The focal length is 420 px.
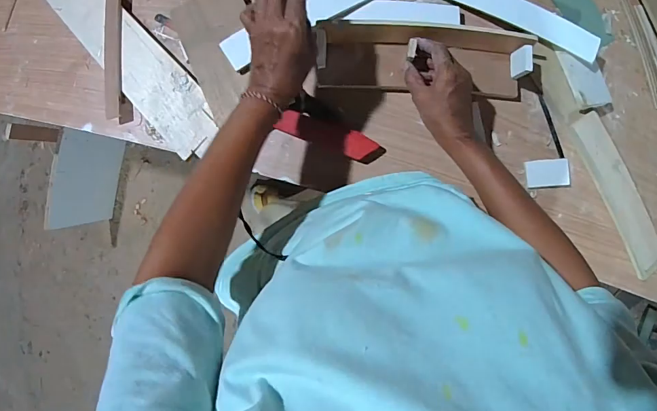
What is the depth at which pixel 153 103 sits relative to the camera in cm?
51.8

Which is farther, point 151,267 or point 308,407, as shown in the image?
point 151,267

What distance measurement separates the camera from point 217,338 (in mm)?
279

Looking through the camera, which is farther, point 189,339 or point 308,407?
point 189,339

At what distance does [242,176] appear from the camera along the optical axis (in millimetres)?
381

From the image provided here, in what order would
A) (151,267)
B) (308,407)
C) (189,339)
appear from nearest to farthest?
1. (308,407)
2. (189,339)
3. (151,267)

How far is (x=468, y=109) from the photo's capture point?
427mm

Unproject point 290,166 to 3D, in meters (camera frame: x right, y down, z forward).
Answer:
(-0.048, -0.050, 0.528)

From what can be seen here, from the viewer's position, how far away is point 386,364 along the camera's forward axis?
0.683ft

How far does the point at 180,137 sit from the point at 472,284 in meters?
0.413

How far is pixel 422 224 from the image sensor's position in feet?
1.023

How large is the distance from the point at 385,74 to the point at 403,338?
361 mm

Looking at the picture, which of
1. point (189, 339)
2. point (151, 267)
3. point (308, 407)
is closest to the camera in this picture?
point (308, 407)

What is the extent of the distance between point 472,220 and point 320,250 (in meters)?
0.124

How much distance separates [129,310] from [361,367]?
0.178 metres

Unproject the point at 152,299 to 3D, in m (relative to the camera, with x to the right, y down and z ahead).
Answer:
(-0.127, 0.065, 0.277)

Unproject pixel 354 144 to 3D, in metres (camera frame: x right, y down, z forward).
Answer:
(0.030, -0.073, 0.500)

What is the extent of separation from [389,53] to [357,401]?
16.44 inches

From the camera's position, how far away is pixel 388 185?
1.533 feet

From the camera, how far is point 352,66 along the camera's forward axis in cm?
49.8

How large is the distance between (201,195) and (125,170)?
117.0cm

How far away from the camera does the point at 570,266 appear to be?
33.3 cm
